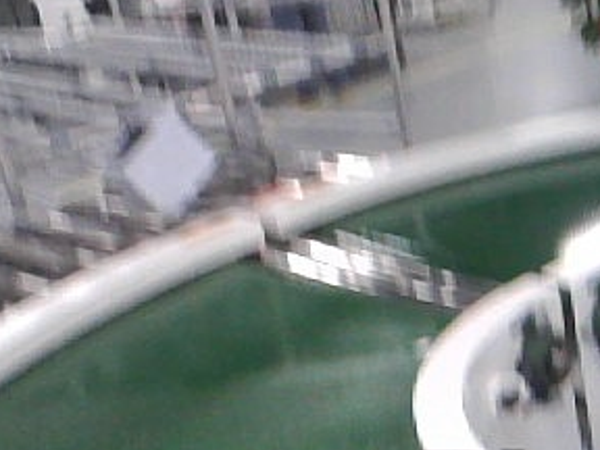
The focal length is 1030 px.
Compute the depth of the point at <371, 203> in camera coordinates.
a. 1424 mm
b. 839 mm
a

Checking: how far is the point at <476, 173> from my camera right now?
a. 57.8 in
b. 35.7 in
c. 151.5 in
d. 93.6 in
a

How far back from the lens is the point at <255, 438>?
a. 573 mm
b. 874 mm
b

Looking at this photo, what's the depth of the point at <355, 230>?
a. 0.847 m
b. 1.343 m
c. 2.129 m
b

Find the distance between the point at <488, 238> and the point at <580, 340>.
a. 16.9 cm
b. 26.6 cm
b

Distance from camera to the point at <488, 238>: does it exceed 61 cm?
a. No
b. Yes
b

